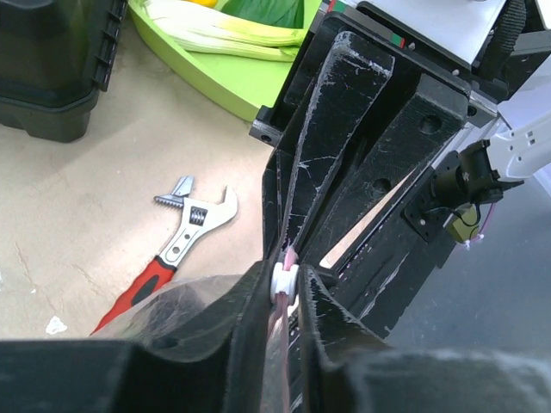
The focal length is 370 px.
[request] what depth is the point at column 169, row 174 at
Reply in plain English.
[reply] About 47.7 centimetres from the camera.
[request] Camera distance of the point at column 547, row 218? Reply in plain English.
[reply] 73.2 centimetres, roughly.
[request] Given 100 centimetres, is the point at column 3, row 115 nearer the camera than that? (Y/N)
[reply] Y.
[request] From the camera's viewpoint, is the point at column 235, row 178 closer in than the point at column 302, row 158? (Y/N)
[reply] N.
[request] how far the point at column 547, row 218 from the point at column 3, row 115
Reply in plain English.
[reply] Roughly 91.8 centimetres in a straight line.
[request] Please determine whether the point at column 404, row 82 is closer to the camera than the point at column 112, row 226. (Y/N)
[reply] Y.
[request] The point at column 235, row 178 to the point at column 112, row 226, how far? Reply in plain English.
[reply] Approximately 16.2 centimetres.
